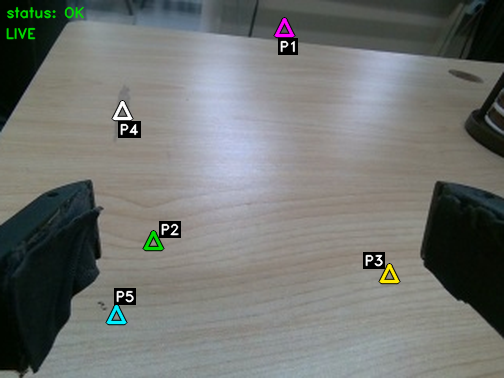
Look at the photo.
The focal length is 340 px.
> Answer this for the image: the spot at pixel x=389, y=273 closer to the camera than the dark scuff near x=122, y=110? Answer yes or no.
yes
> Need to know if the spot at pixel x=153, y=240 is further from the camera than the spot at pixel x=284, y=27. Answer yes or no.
no
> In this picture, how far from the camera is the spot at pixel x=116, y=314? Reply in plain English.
Close to 13.3cm.
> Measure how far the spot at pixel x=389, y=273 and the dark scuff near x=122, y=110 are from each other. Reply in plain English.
It's about 21.6cm.
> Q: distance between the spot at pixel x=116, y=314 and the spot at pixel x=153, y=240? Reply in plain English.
Around 4.2cm, point to point.
